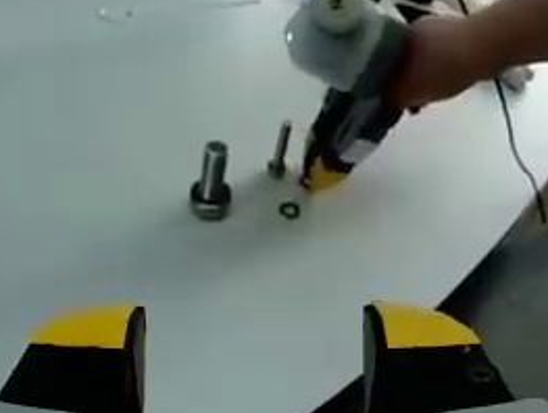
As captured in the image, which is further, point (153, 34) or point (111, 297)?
point (153, 34)

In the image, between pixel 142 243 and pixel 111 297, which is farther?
pixel 142 243

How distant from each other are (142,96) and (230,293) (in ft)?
0.88

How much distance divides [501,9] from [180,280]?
0.32m

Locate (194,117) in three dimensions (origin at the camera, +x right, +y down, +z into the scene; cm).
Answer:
(-8.8, -9.7, 47.6)

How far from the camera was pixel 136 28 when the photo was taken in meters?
0.60

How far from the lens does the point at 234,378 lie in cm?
29.0

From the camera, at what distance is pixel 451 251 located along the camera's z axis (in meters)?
0.41

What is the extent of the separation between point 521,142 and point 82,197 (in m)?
0.60

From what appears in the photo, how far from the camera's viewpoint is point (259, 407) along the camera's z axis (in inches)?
10.95

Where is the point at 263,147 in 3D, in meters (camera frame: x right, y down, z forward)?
(-0.011, -0.063, 0.465)

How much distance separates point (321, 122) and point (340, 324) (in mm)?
169

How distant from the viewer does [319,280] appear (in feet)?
1.19

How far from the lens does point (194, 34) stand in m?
0.62

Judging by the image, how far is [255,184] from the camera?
1.392ft

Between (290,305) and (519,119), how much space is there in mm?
539

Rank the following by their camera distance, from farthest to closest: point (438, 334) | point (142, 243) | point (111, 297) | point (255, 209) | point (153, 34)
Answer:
1. point (153, 34)
2. point (255, 209)
3. point (142, 243)
4. point (111, 297)
5. point (438, 334)

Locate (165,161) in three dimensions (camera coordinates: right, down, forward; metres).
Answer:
(-0.105, -0.042, 0.419)

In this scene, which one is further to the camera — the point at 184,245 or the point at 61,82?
the point at 61,82

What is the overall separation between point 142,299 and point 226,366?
0.259ft

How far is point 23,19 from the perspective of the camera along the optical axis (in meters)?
0.55

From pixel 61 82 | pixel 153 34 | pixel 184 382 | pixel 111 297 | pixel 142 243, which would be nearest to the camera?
pixel 184 382

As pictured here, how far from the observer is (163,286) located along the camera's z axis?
32.6cm
